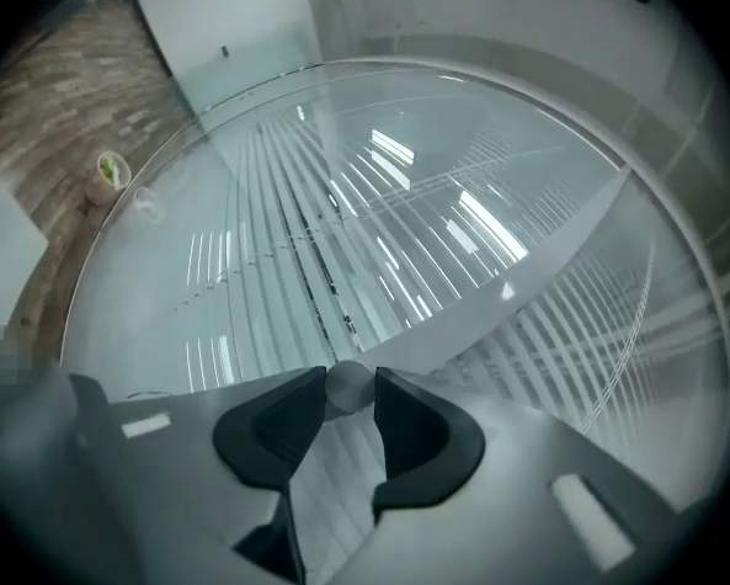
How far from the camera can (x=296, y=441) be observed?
7.3 centimetres

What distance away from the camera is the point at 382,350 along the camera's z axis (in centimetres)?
12.6

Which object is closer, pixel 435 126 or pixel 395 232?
pixel 395 232

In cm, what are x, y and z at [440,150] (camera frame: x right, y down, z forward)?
(12.7, -23.1, 25.0)

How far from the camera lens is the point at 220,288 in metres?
0.188

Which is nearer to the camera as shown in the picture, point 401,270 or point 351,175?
point 401,270

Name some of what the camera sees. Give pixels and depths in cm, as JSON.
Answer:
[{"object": "small round knob", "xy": [347, 387], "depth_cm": 10.3}]

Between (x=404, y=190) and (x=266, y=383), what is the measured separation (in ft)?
0.799

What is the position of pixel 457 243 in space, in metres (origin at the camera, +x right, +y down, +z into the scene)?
(0.095, -0.050, 0.176)

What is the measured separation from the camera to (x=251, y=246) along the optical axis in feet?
0.678

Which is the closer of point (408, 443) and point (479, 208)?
point (408, 443)

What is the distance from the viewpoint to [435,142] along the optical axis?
26.2 centimetres

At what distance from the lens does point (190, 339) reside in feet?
0.546

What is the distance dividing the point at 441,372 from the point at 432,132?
401 mm

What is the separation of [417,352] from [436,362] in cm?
1.5

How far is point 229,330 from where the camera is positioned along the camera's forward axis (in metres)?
0.166

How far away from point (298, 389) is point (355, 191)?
0.233 meters

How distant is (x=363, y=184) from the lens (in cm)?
23.0
